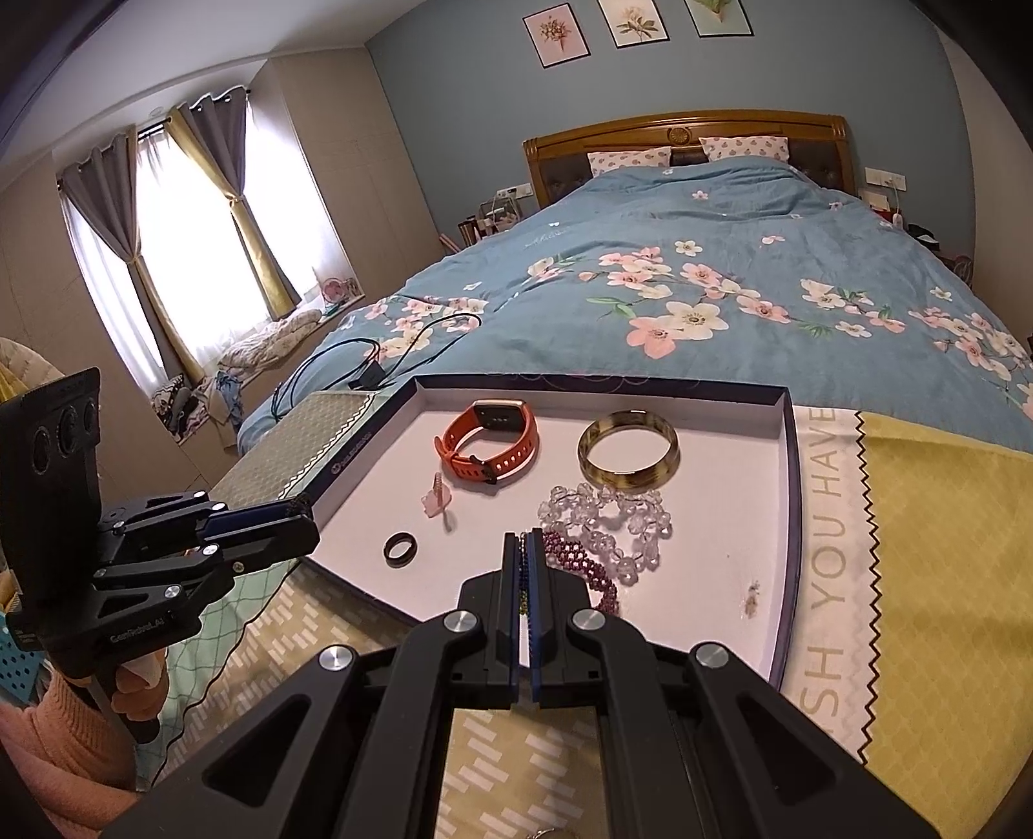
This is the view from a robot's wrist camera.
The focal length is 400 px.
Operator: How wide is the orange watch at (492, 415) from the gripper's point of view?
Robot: 2.6 inches
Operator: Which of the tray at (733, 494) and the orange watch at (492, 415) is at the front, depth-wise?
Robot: the tray
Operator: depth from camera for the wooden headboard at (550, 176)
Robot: 74.5 inches
